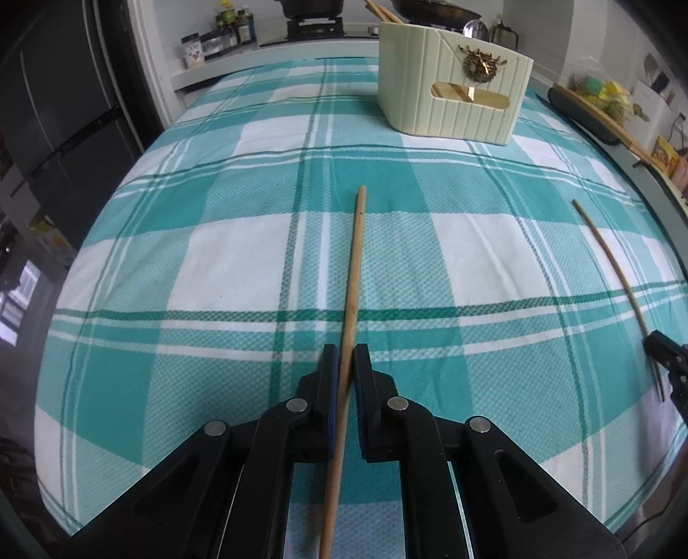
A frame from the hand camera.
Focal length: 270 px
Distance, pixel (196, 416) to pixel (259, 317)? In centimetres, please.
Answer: 6 centimetres
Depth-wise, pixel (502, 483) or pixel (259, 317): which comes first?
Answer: pixel (502, 483)
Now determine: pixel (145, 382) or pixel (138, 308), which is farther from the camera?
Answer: pixel (138, 308)
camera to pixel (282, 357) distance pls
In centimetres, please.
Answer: 12 centimetres
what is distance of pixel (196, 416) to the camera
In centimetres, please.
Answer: 11 centimetres
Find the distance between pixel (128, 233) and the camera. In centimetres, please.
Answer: 18 centimetres
